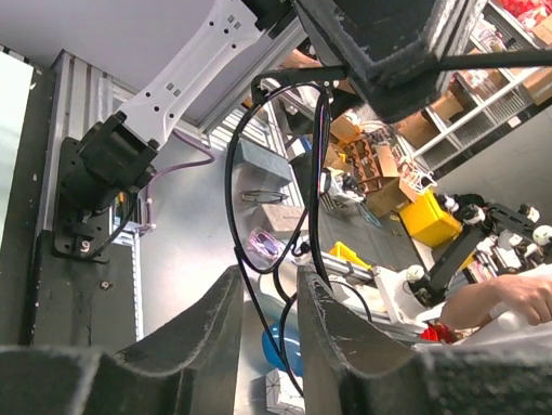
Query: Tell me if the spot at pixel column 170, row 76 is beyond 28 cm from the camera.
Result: Yes.
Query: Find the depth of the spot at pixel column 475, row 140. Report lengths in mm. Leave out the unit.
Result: 4082
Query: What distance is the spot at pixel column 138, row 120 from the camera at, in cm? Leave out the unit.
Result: 48.3
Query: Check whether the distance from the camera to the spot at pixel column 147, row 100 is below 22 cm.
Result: No.
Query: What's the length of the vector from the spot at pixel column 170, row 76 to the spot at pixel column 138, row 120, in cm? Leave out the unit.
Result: 6.3
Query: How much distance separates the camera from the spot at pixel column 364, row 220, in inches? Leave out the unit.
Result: 148.9
